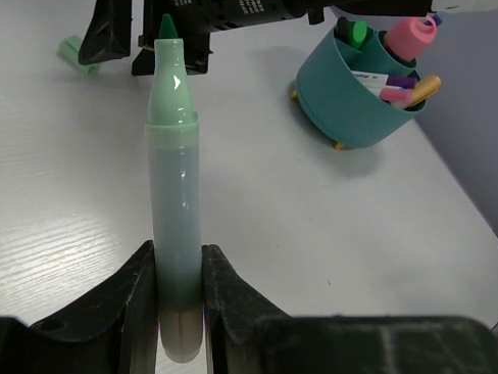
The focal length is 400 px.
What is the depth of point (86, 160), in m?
0.349
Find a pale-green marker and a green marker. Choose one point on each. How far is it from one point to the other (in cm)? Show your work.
Pale-green marker: pixel (170, 129), depth ≈ 10.3 cm
Green marker: pixel (359, 28), depth ≈ 44.6 cm
Gap in the image plane ≈ 26.2 cm
Depth gap = 44.6 - 10.3 = 34.3 cm
Distance = √(gap in the image plane² + depth gap²) = √(26.2² + 34.3²) = 43.2 cm
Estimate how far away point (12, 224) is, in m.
0.296
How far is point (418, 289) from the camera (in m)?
0.459
